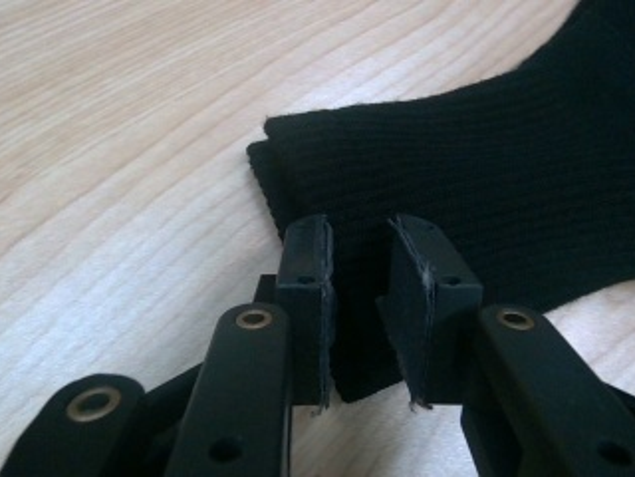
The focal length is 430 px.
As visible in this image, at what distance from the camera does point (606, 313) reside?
0.121 meters

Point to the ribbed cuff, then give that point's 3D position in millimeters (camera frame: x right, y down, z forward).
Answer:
(534, 169), at (62, -19, 122)

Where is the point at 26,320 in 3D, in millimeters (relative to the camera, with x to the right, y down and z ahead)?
(-75, 21, 110)

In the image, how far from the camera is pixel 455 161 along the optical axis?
0.119 meters

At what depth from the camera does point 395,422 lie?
107 millimetres

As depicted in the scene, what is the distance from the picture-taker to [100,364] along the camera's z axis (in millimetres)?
107

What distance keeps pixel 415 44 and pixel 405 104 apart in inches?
1.48

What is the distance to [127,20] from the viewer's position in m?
0.150

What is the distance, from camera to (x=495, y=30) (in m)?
0.161

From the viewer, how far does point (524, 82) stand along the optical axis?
143 mm

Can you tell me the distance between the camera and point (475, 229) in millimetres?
108

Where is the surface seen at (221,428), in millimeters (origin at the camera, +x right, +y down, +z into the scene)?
(-11, 23, 51)

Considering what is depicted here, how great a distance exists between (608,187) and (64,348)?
153 millimetres

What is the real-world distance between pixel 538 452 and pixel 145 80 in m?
0.144

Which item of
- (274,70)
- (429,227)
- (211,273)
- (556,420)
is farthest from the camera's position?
(274,70)

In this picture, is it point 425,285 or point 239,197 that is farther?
point 239,197

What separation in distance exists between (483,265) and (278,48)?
3.99 inches

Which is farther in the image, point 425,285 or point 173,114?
point 173,114
